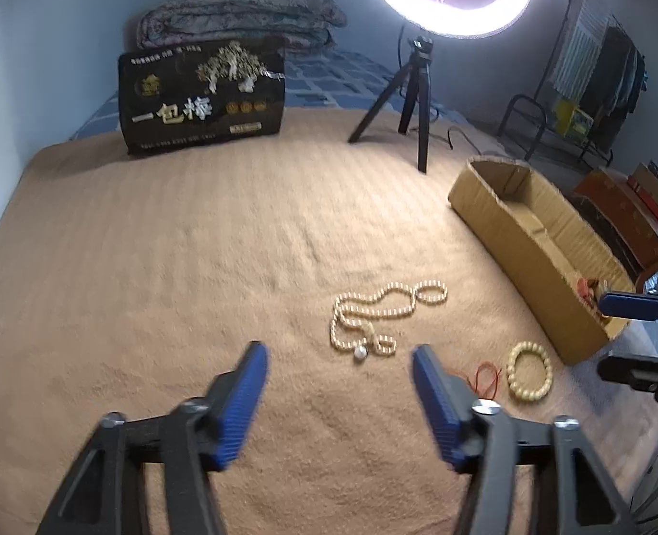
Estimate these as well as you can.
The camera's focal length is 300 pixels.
- Based on this photo, what's the distance between pixel (540,473) and pixel (184,246) in mm? A rough figure will do.
- Approximately 280mm
- Any idea how far pixel (550,289) is from pixel (386,304) in mm? A rough figure will do.
- Approximately 163mm
- camera-to-pixel (496,77) minus camera-to-pixel (215,135) in mm? A rough figure will do.
- Approximately 1149mm
